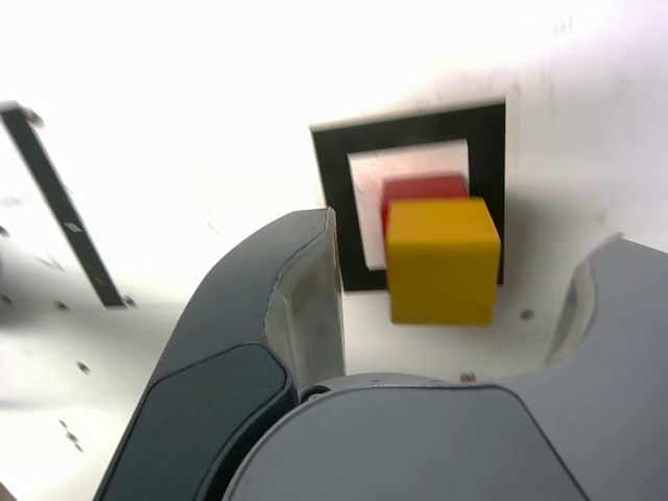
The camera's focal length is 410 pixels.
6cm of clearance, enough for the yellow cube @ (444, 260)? Yes.
